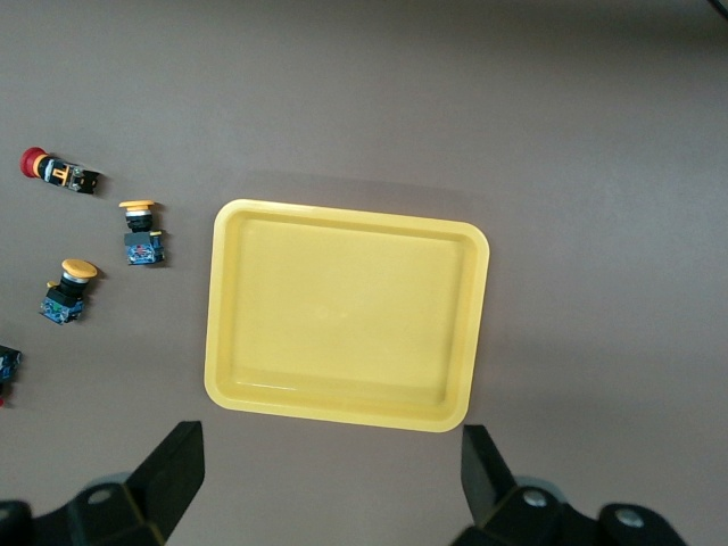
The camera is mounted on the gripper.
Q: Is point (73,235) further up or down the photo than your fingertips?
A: Up.
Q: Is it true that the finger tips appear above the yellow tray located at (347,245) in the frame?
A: No.
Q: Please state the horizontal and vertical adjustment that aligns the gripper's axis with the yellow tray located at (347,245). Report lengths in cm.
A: 1.0 centimeters left; 5.1 centimeters up.
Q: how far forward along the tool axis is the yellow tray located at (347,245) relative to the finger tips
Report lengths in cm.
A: 40.0 centimeters.
